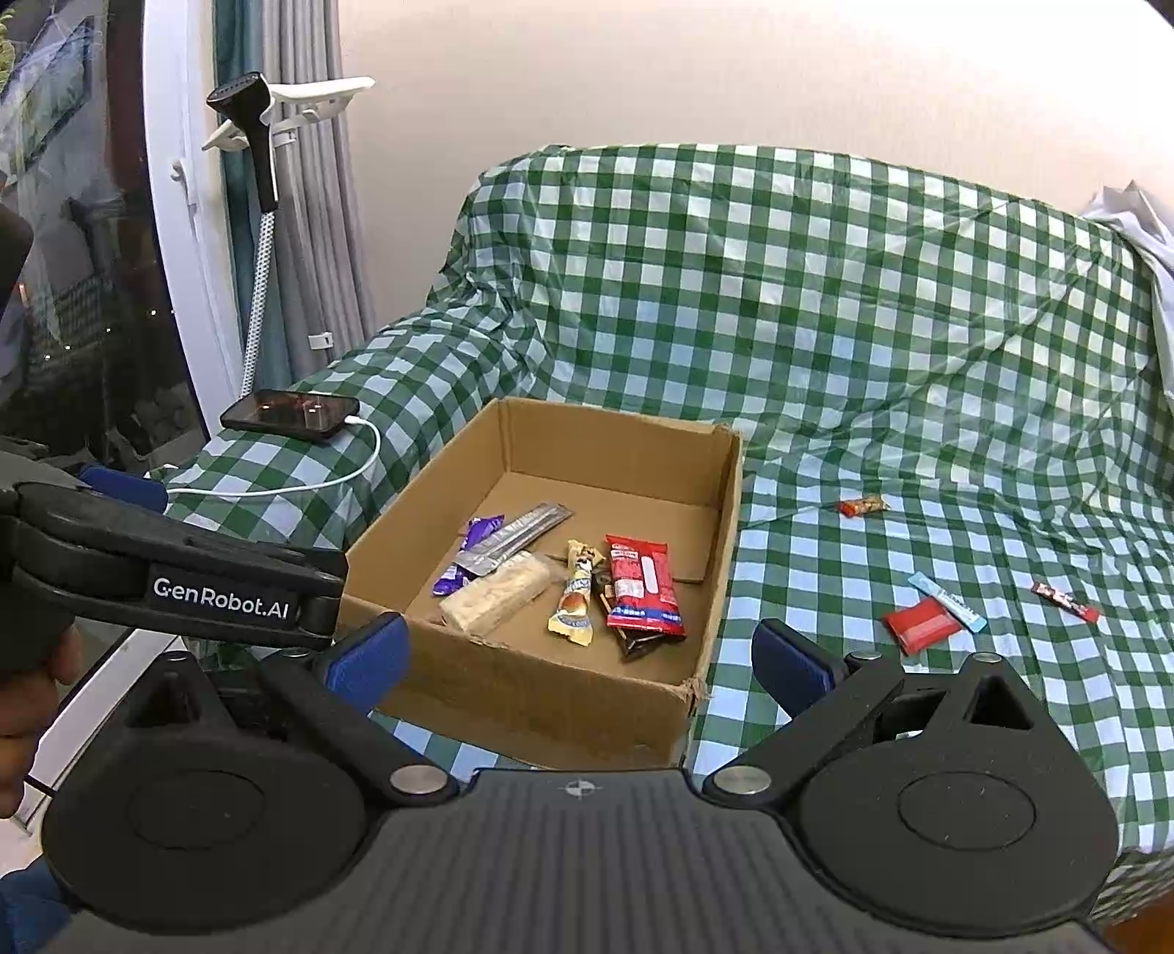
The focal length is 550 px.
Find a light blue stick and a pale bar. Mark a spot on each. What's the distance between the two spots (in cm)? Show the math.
Light blue stick: at (946, 601), depth ≈ 48.5 cm
Pale bar: at (495, 599), depth ≈ 46.2 cm
Offset in the image plane ≈ 46.5 cm
Depth offset = 48.5 - 46.2 = 2.3 cm
Straight-line distance = sqrt(offset in the image plane^2 + depth offset^2) = sqrt(46.5^2 + 2.3^2) = 46.6 cm
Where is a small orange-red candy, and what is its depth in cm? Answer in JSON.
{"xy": [863, 505], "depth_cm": 62.4}
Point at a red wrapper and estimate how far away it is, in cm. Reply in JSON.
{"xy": [920, 624], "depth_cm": 46.0}
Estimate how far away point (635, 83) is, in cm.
75.3
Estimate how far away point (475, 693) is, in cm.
35.9
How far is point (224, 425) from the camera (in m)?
0.51
